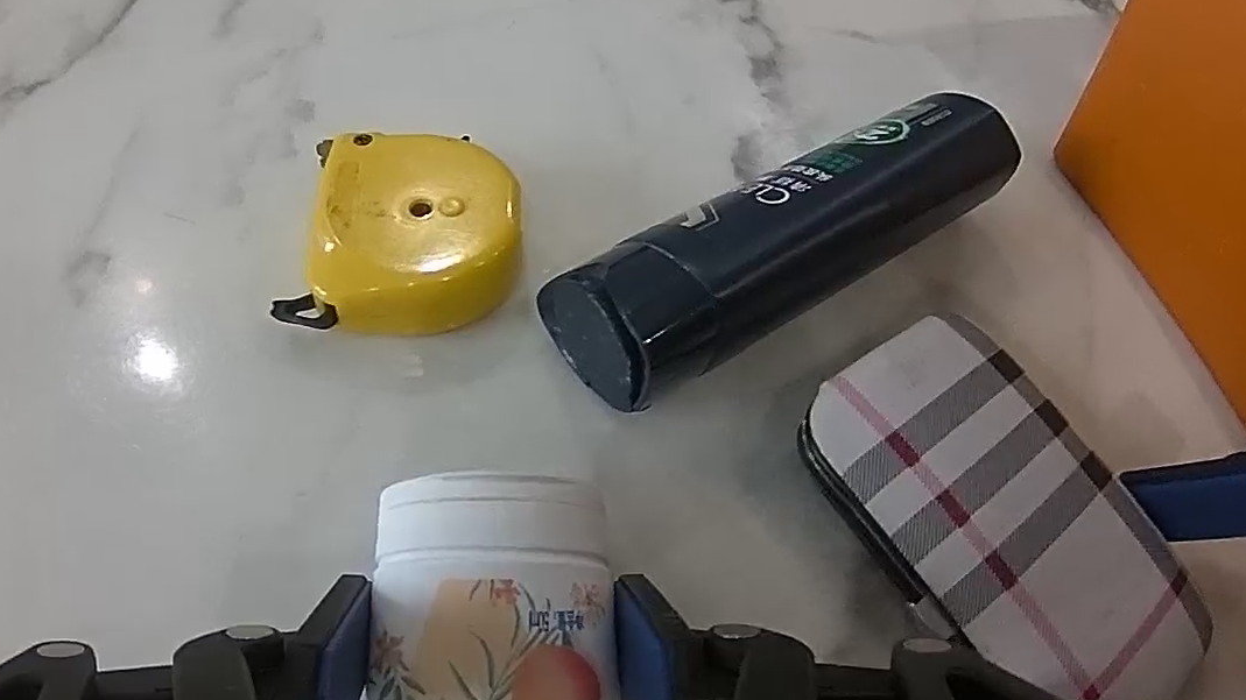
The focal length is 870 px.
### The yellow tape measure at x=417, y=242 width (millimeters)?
48mm

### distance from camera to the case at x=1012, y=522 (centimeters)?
15.0cm

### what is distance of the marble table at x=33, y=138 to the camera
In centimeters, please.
24.3cm

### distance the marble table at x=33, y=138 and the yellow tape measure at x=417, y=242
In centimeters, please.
15.1cm

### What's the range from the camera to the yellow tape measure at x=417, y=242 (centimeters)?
18.8cm

